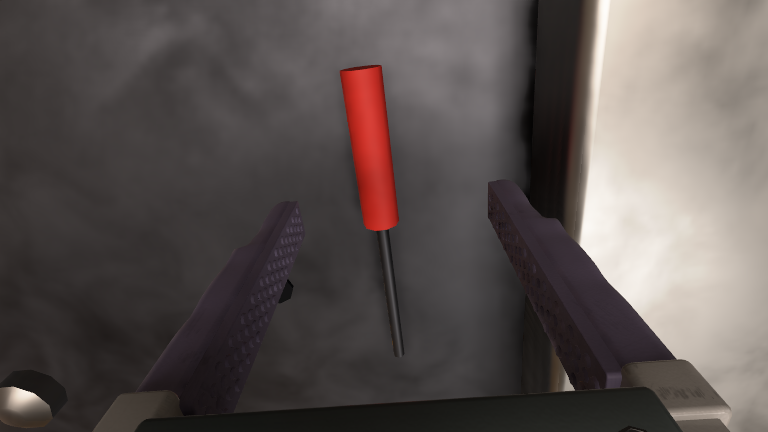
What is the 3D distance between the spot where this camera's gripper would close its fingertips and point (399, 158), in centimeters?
7.1

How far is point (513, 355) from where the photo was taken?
301 millimetres

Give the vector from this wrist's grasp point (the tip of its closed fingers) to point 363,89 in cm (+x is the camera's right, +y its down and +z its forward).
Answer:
(-1.4, -6.0, 2.6)

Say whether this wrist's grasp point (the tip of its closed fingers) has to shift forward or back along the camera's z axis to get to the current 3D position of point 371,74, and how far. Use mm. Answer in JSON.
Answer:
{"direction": "forward", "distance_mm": 25}

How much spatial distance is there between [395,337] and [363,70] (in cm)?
18.0

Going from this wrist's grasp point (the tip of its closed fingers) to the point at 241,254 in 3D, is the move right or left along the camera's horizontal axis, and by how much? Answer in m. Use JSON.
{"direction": "left", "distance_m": 0.052}

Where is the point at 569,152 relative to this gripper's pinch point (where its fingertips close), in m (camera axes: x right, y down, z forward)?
(0.079, -0.025, 0.006)

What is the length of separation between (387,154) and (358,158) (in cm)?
1.6

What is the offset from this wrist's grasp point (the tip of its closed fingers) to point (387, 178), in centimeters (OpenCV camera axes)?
(-0.2, -1.8, 5.0)

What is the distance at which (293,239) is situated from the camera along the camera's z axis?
0.154 meters

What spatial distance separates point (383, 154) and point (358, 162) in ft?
0.048

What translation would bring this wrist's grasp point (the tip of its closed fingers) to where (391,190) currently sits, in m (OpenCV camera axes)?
(0.000, -0.011, 0.054)

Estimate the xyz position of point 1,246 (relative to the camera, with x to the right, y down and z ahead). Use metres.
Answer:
(-0.258, 0.021, 0.260)

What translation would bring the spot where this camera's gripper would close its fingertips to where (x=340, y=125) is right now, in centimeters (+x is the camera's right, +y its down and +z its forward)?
(-2.9, -4.9, 5.5)

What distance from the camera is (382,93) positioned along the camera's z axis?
0.662 feet

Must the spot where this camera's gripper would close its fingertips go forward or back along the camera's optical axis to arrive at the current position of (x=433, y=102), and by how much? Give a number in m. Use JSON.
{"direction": "forward", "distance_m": 0.049}

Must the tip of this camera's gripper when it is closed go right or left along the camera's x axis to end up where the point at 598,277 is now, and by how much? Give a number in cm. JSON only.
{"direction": "right", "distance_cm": 5.0}

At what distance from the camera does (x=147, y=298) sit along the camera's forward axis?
279mm

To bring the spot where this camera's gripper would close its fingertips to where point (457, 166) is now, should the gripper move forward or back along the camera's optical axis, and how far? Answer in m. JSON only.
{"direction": "forward", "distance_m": 0.066}

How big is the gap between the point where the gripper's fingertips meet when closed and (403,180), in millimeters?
73
